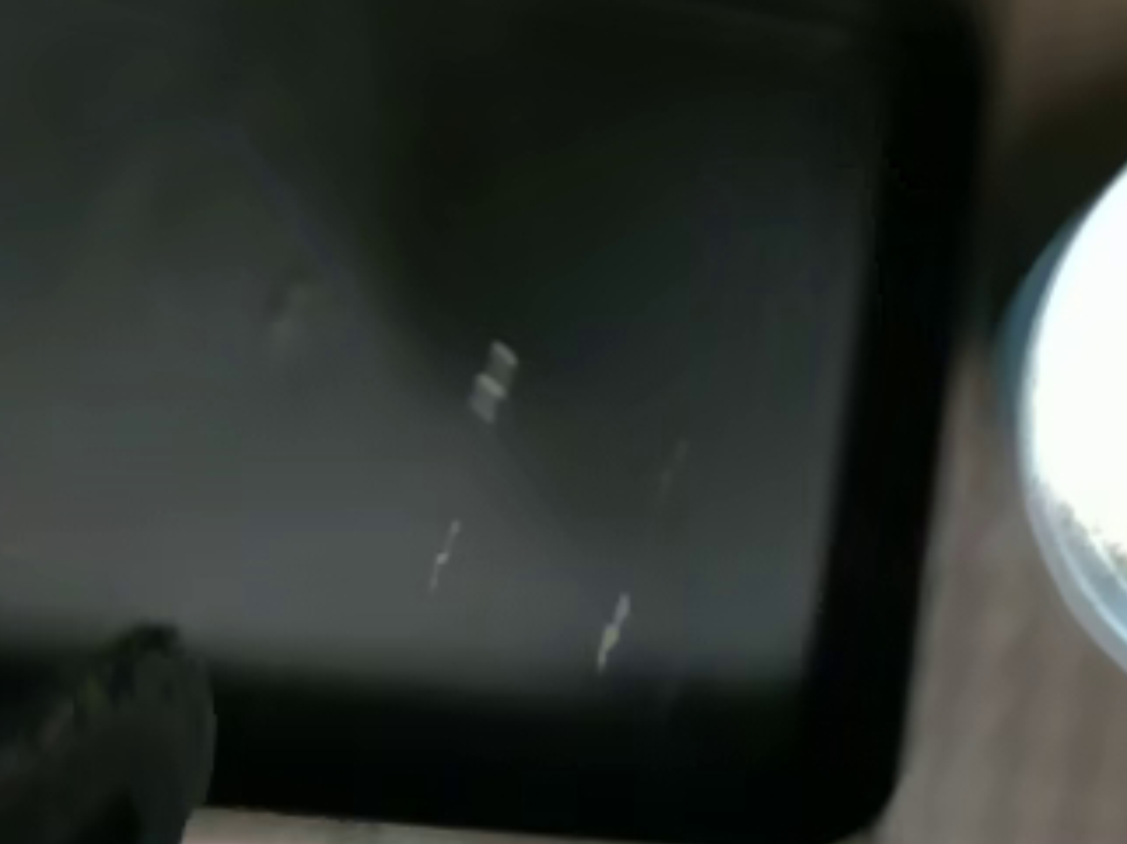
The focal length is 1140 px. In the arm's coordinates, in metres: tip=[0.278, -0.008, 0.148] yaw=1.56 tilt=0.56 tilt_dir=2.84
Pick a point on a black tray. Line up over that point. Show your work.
Black tray: pixel (155, 127)
Spot straight below the gripper: (565, 489)
Error right in the image ≈ -0.087 m
Error up in the image ≈ 0.075 m
Image right, in the arm's axes = (cos(yaw), sin(yaw)) = (cos(1.56), sin(1.56)) = (0.011, 1.000)
Image up, in the arm's axes = (-sin(yaw), cos(yaw)) = (-1.000, 0.011)
Move = error right × image right + error up × image up = -0.087 × (0.011, 1.000) + 0.075 × (-1.000, 0.011) = (-0.076, -0.086) m
Target = tip + move = (0.278, -0.008) + (-0.076, -0.086) = (0.202, -0.094) m
Distance to move = √((-0.076)² + (-0.086)²) = 0.115 m
Lined up already (within 0.02 m)? 0.115 ≥ 0.02, so no
